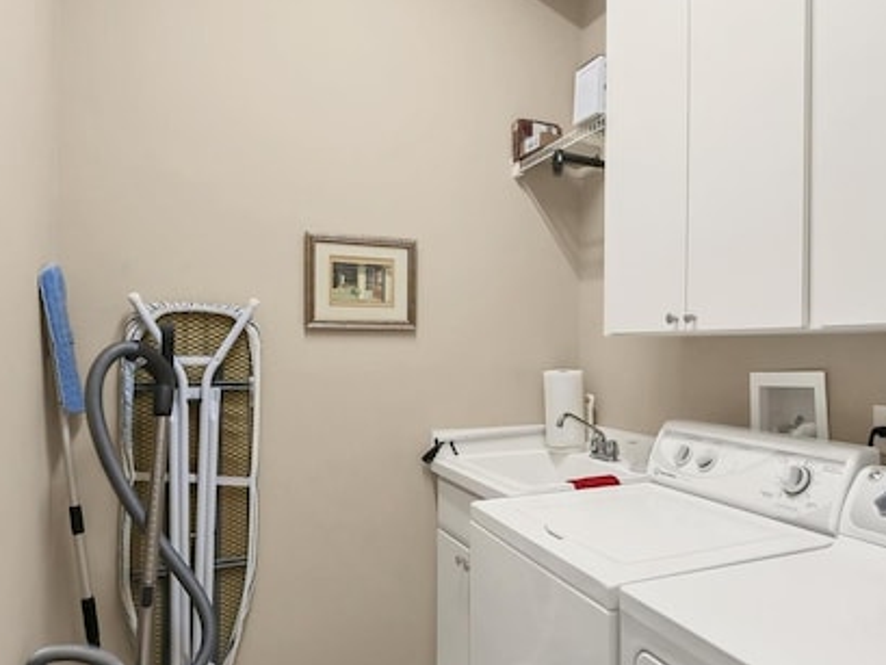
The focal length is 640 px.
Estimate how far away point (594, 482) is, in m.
1.817
